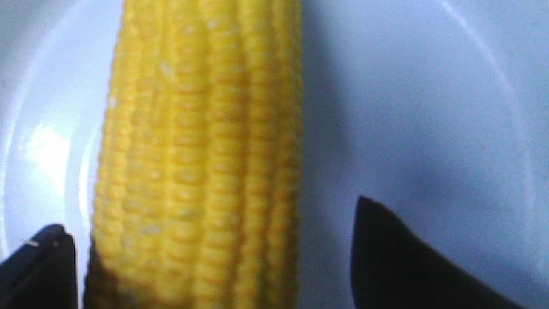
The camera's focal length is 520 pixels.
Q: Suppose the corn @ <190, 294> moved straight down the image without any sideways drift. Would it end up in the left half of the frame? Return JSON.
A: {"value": "yes"}
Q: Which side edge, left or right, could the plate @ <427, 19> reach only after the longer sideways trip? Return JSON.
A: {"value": "left"}
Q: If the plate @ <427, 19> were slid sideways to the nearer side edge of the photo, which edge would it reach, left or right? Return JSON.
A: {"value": "right"}
